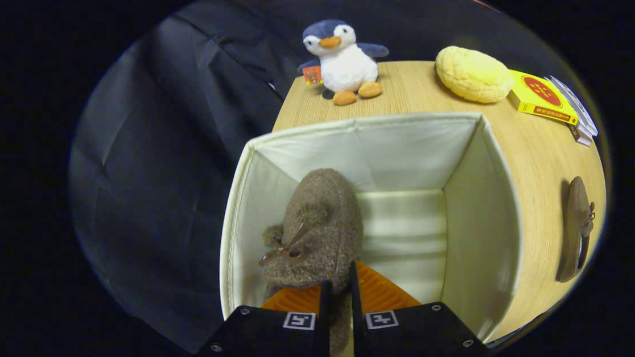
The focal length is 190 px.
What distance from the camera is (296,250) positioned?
120mm

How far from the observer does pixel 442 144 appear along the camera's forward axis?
0.408 feet

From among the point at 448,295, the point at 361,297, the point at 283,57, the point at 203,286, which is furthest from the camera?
the point at 283,57

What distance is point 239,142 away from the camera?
2.264 ft

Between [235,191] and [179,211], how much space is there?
50.7 cm

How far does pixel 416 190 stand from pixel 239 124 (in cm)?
67.6

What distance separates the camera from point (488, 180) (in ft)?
0.297

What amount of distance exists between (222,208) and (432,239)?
64.8cm

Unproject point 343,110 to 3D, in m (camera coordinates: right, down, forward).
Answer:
(0.052, -0.164, 0.369)

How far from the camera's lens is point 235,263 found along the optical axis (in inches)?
4.80

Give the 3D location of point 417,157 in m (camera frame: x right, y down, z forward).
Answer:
(0.089, -0.023, 0.151)

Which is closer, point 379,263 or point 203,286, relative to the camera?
point 379,263

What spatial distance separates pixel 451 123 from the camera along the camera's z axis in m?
0.101

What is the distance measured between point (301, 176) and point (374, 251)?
0.495 feet

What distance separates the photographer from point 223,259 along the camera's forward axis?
11.9 cm

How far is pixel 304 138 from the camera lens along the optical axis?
5.67 inches

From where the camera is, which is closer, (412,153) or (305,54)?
(412,153)
